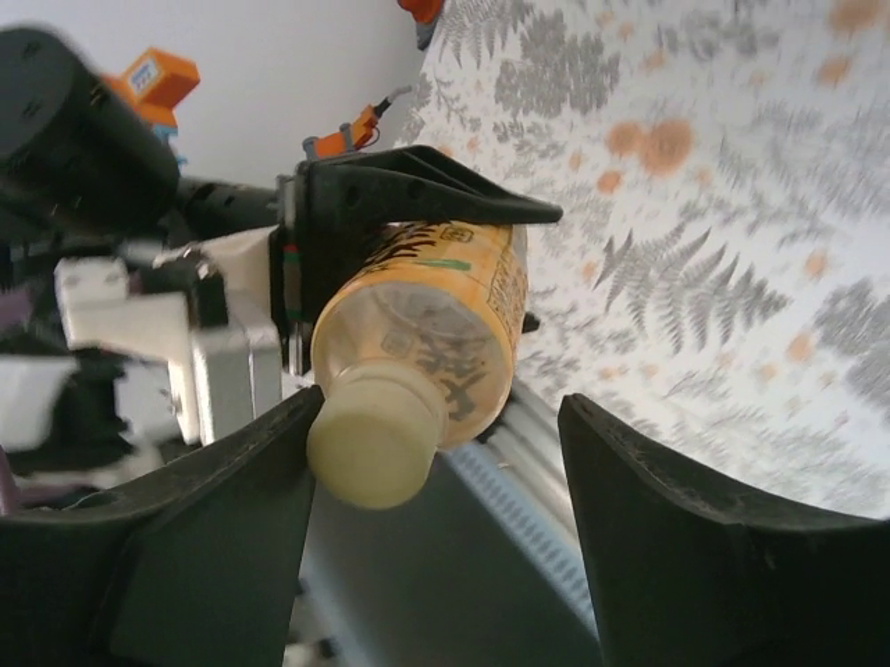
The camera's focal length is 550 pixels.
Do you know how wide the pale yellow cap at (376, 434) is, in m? 0.027 metres, roughly.
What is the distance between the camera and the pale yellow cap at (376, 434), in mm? Somewhere near 123 millimetres.
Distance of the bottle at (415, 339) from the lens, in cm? Roughly 15.8 centimetres.
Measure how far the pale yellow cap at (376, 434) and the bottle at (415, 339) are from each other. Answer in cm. Just about 4.1 centimetres.
